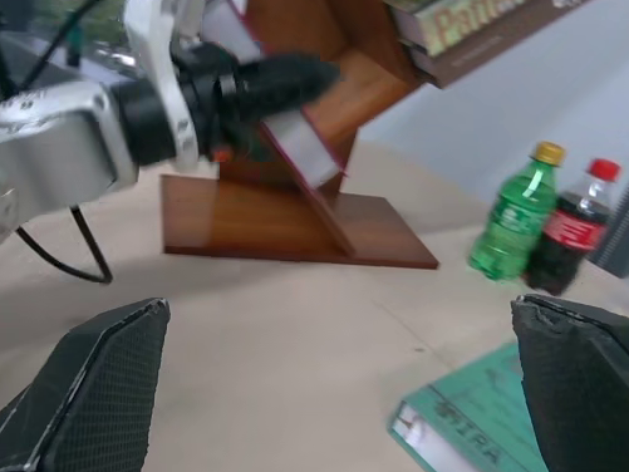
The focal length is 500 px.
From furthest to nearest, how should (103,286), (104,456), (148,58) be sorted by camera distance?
(103,286) → (148,58) → (104,456)

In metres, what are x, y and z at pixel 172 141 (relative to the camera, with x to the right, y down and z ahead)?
(-0.081, -0.054, 0.280)

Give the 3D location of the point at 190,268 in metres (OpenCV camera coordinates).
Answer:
(-0.110, 0.028, 0.430)

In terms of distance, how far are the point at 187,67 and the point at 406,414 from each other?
24.8 cm

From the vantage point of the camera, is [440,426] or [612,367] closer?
[612,367]

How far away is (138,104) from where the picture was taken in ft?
0.89

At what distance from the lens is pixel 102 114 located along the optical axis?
0.850 ft

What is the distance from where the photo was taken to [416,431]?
1.019 ft

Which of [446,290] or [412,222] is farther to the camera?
[412,222]

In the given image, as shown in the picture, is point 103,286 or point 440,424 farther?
point 103,286

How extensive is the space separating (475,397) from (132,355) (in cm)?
29.9

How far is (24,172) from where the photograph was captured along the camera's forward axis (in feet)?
0.80

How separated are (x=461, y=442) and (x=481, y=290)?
0.875 ft

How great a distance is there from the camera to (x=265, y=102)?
294 mm

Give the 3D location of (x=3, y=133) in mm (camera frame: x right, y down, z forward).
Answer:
(-153, -51, 237)

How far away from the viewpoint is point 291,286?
44.6cm

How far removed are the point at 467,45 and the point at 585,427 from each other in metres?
0.37

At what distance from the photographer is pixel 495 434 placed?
0.994 ft

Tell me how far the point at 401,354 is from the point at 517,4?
0.28 m

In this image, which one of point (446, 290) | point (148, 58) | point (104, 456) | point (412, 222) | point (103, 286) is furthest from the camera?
point (412, 222)

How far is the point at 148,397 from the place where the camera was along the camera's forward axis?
0.09 m

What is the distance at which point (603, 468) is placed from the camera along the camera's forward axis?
0.07 m

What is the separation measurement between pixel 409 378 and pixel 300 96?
224mm
